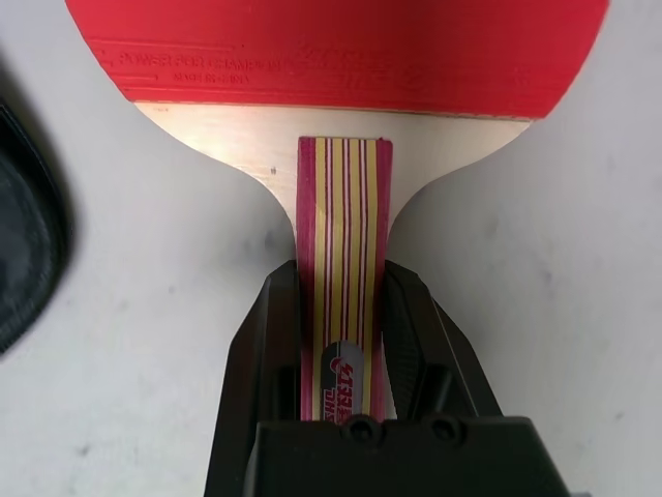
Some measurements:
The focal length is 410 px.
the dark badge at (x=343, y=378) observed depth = 12.1 cm
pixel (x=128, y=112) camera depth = 13.5 cm
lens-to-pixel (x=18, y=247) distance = 13.1 cm
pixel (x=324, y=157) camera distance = 11.4 cm
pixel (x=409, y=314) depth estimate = 10.1 cm
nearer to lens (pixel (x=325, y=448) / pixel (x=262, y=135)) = Pixel (x=325, y=448)
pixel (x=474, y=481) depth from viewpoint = 5.8 cm
